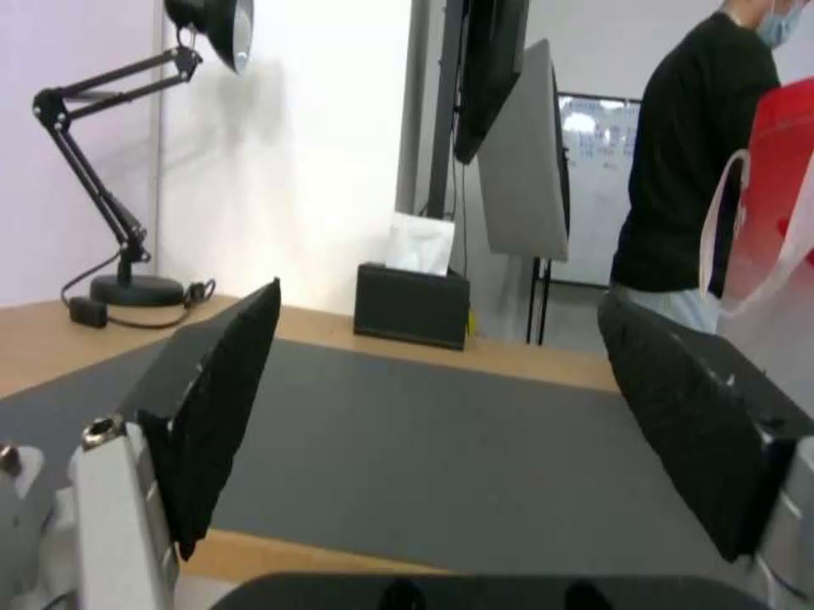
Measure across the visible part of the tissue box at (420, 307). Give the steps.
True span ≈ 19.5 cm
Edge pixels: (356, 300), (468, 313)
Apparent span = √((468 − 356)² + (313 − 300)²) = 113 px
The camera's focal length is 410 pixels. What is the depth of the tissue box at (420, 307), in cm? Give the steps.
Depth = focal length × true span / apparent span = 410 × 19.5 / 113 = 70.8 cm
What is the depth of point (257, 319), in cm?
11.2
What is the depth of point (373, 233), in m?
0.865
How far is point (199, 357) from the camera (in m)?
0.090
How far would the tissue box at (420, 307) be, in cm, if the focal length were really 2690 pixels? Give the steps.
Depth = focal length × true span / apparent span = 2690 × 19.5 / 113 = 464.2 cm
